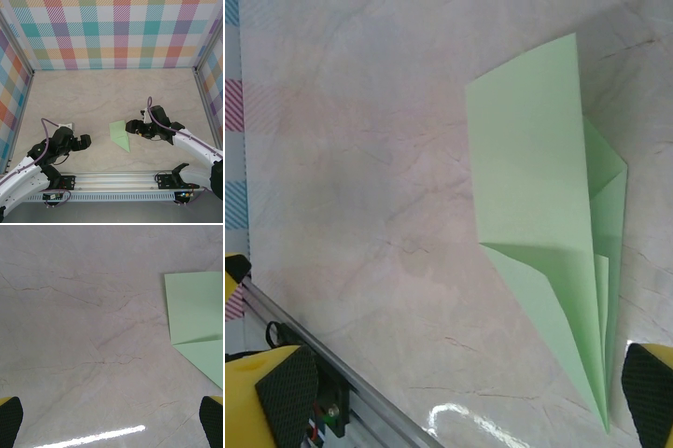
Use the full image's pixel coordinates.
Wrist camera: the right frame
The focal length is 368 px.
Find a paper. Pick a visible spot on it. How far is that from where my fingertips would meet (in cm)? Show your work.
Where the fingertips would meet: at (468, 363), depth: about 9.3 cm
Paper: at (538, 186), depth: about 19.0 cm
Forward = object depth - fingertip depth = 19.0 - 9.3 = 9.7 cm
Right of the fingertips: about 3.7 cm
Down from the fingertips: about -5.5 cm
Straight-line distance = sqrt(forward^2 + right^2 + down^2) = sqrt(9.7^2 + 3.7^2 + (-5.5)^2) = 11.7 cm
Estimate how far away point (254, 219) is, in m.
0.599
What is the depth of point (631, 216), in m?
0.173
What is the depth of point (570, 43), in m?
0.167
